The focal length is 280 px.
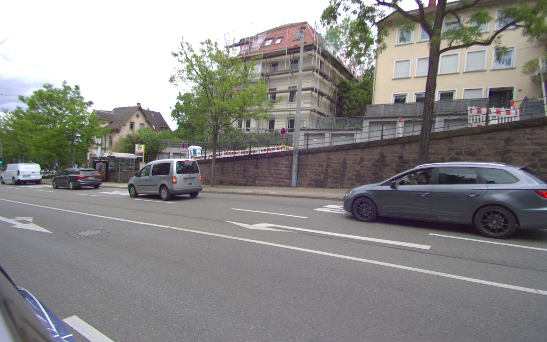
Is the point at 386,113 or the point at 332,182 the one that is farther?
the point at 386,113

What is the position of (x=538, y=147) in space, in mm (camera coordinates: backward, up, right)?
(-10861, 838, 10266)

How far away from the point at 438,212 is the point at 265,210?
5038 mm

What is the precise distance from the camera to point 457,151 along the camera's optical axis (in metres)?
12.6

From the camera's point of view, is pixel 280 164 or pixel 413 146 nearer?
pixel 413 146

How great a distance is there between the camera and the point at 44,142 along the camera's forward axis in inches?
1268

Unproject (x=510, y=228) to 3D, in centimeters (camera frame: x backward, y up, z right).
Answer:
(-532, -107, 452)

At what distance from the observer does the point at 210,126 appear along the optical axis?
63.2ft

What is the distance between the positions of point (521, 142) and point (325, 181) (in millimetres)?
8645

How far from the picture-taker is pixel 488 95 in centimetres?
2197

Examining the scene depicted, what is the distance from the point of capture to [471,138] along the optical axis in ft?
40.7

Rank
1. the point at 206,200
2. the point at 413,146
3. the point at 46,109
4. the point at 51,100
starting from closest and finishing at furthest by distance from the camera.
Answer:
1. the point at 206,200
2. the point at 413,146
3. the point at 51,100
4. the point at 46,109

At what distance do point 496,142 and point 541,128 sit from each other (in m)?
1.41

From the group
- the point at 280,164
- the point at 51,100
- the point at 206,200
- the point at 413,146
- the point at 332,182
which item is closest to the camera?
the point at 206,200

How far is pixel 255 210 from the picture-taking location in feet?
31.5

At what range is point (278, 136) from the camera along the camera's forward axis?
30240 mm

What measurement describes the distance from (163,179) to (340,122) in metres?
26.9

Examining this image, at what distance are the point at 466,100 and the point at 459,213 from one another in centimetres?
1832

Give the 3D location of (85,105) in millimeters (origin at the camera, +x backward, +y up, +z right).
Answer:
(-32382, 7112, -20983)

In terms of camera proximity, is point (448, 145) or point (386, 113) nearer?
point (448, 145)

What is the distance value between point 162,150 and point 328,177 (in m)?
28.6

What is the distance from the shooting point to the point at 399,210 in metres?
6.65

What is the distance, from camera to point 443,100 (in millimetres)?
20756
